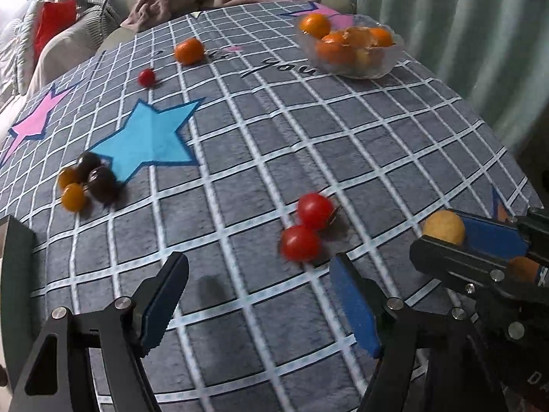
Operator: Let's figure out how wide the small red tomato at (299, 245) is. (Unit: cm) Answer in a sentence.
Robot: Side to side, the width of the small red tomato at (299, 245) is about 2.2 cm.
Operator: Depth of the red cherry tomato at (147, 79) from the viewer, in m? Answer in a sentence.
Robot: The range from the camera to the red cherry tomato at (147, 79) is 0.234 m.
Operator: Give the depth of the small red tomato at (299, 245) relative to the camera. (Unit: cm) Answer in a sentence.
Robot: The small red tomato at (299, 245) has a depth from the camera of 11.8 cm.
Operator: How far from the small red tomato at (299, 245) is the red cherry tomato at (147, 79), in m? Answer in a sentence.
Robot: From the red cherry tomato at (147, 79) to the small red tomato at (299, 245) it is 0.248 m.
